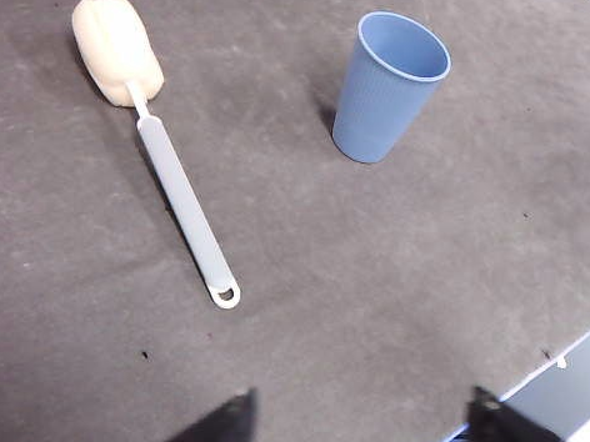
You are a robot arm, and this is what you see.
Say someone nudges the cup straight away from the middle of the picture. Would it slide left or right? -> Right
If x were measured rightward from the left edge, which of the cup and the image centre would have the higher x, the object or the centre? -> The object
